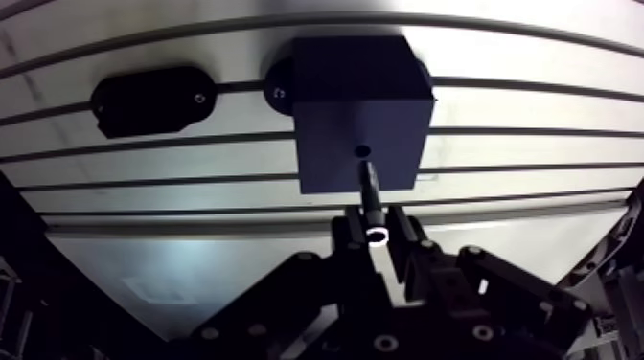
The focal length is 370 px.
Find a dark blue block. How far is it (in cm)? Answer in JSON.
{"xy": [363, 101], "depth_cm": 18.0}
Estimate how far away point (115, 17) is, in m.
0.201
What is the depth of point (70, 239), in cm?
39.3
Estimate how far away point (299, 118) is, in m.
0.187
